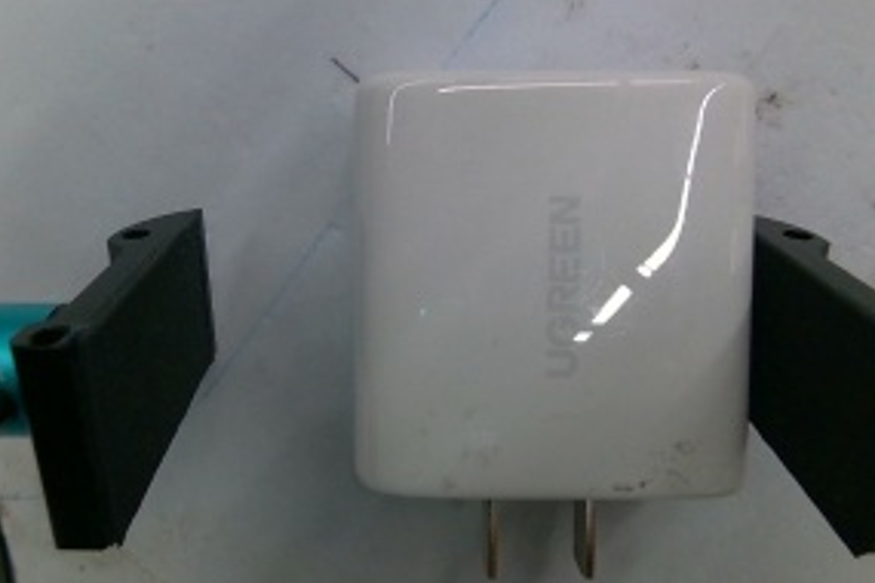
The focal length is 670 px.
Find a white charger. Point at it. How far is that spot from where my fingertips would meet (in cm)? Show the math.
Where the fingertips would meet: at (453, 286), depth ≈ 11.4 cm
White charger: at (557, 185), depth ≈ 7.6 cm
Ahead = object depth − fingertip depth = 7.6 − 11.4 = -3.8 cm
Right of the fingertips ≈ 0.9 cm
Down from the fingertips ≈ -1.4 cm
Total distance = √(ahead² + right² + down²) = √((-3.8)² + 0.9² + (-1.4)²) = 4.1 cm
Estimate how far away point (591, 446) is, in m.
0.077
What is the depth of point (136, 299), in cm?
7.2
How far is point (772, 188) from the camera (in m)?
0.101
